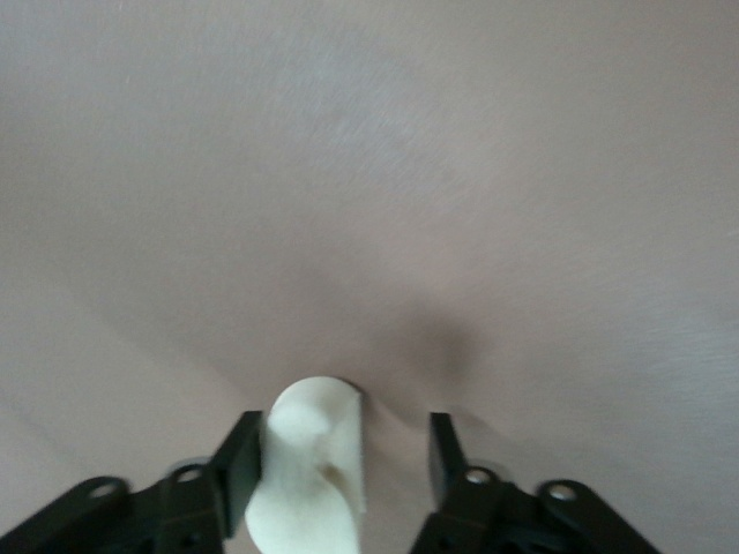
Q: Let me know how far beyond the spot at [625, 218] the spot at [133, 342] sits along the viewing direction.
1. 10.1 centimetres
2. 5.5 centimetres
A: 2
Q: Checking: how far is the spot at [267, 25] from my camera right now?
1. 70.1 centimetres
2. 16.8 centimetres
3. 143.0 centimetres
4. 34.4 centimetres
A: 2
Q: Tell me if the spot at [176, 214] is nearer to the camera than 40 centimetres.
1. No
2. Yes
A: 2
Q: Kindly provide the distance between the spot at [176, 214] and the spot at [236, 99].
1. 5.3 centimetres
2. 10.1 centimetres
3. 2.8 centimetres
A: 1
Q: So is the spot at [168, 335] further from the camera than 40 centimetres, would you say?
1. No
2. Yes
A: 1
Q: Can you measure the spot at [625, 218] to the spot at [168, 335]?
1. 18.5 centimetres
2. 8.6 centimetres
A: 1
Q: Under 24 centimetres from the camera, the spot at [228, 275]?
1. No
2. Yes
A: 2
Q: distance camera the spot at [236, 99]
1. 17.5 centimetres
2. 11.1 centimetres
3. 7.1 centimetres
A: 1
